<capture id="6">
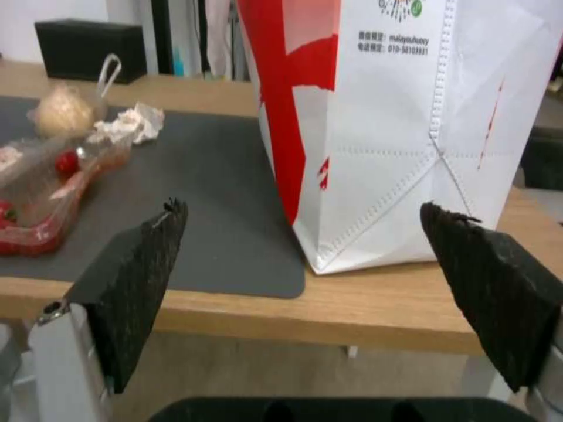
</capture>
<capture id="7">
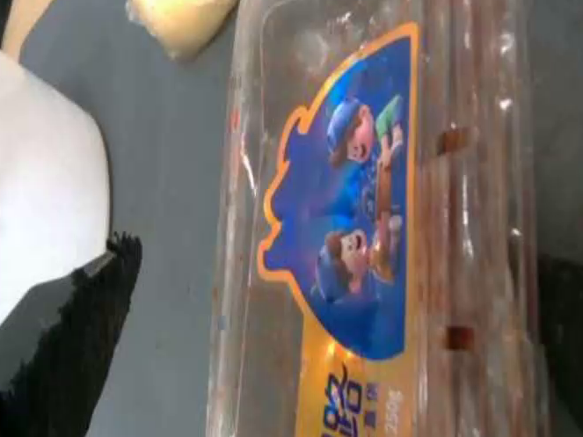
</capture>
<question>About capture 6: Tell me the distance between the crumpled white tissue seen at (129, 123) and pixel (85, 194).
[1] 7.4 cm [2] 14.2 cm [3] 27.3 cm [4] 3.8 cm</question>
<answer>2</answer>
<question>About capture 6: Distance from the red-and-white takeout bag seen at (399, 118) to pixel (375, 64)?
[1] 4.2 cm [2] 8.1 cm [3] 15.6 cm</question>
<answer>1</answer>
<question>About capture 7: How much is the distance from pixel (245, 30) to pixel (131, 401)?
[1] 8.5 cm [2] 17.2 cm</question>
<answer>2</answer>
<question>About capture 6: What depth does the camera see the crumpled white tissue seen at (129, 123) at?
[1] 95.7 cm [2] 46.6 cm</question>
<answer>2</answer>
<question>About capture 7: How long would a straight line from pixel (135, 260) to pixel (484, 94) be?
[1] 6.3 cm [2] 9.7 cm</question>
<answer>2</answer>
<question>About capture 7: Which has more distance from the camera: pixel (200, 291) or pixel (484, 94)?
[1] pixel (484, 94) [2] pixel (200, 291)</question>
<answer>2</answer>
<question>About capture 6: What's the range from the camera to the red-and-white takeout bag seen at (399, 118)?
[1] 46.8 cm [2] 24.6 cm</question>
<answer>2</answer>
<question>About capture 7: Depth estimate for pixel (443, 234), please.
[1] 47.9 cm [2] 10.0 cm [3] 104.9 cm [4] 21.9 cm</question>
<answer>2</answer>
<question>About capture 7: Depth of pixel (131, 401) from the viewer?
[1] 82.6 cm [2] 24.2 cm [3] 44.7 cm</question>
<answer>2</answer>
